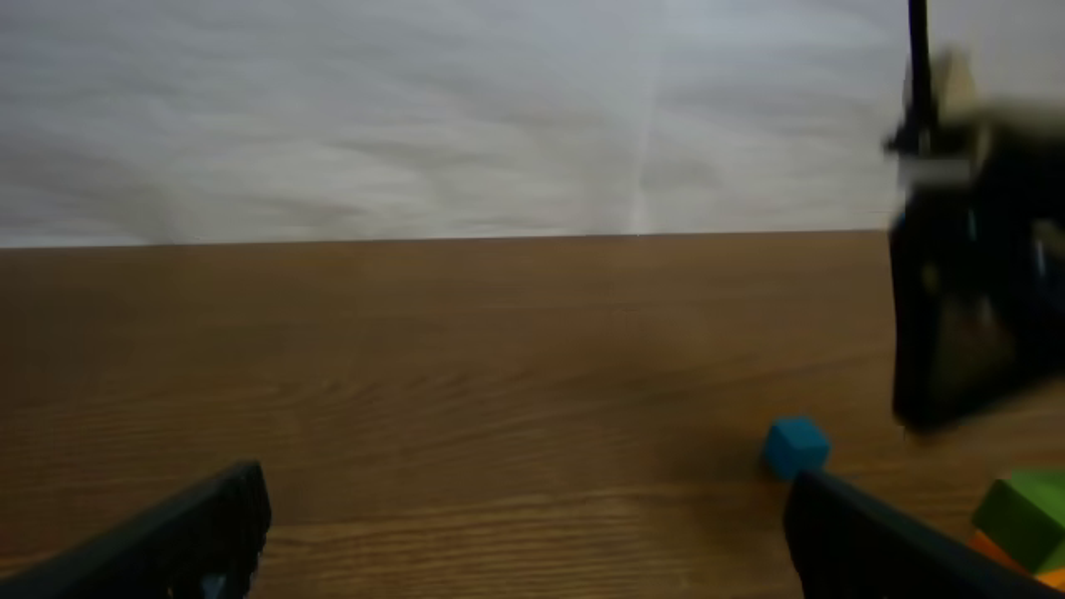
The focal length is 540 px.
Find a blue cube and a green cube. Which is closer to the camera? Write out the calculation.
Blue cube: pixel (796, 448), depth ≈ 33.1 cm
Green cube: pixel (1019, 516), depth ≈ 21.7 cm
Comparison: 21.7 < 33.1
Closer: green cube
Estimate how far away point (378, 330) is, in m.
0.47
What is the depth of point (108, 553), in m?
0.07
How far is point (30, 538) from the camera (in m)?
0.28
